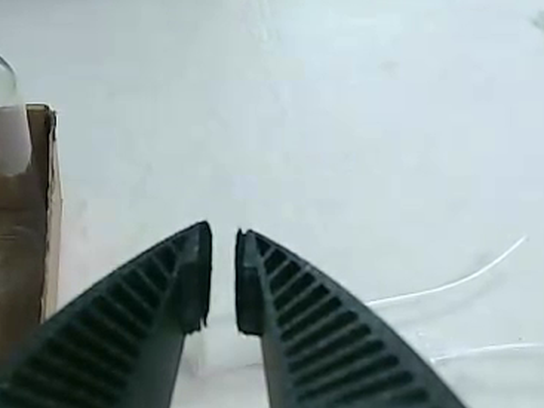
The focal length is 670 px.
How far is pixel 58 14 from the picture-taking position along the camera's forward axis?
0.41 meters

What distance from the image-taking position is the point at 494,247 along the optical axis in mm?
301

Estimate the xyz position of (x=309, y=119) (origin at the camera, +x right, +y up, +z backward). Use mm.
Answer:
(20, 45, -354)

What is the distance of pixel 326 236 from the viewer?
295 millimetres

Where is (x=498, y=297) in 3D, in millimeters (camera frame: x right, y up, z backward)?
(92, -38, -281)

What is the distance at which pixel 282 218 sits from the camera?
30.0 centimetres

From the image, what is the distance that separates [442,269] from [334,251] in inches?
1.81

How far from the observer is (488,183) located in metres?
0.33

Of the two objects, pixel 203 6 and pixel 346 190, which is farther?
pixel 203 6

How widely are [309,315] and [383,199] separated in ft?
0.69

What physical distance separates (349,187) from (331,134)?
0.04 m

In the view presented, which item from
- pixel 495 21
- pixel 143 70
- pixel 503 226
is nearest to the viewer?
pixel 503 226

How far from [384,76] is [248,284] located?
0.29 metres

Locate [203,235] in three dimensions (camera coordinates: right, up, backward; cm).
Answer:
(-1.4, -0.7, -14.1)

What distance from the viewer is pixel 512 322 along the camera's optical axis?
27.2 cm

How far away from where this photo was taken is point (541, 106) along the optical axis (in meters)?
0.39

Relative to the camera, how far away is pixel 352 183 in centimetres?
32.2

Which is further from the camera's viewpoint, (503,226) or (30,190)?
(503,226)

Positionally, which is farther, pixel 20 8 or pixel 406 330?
pixel 20 8

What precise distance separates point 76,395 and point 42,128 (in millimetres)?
181

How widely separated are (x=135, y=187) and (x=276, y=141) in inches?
3.03

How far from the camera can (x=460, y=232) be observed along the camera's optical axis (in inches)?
12.04

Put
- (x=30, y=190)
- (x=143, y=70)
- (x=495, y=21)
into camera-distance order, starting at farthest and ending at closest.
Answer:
(x=495, y=21) → (x=143, y=70) → (x=30, y=190)
